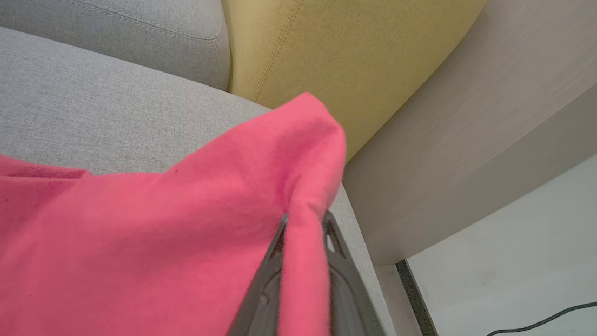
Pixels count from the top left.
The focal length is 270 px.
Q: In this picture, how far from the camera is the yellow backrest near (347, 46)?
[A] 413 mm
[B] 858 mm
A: [A]
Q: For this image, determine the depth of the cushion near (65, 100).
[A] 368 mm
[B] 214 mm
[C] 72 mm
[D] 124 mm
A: [B]
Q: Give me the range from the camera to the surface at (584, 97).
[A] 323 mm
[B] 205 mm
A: [A]
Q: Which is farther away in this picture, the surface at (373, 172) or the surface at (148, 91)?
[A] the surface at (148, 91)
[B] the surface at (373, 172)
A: [B]
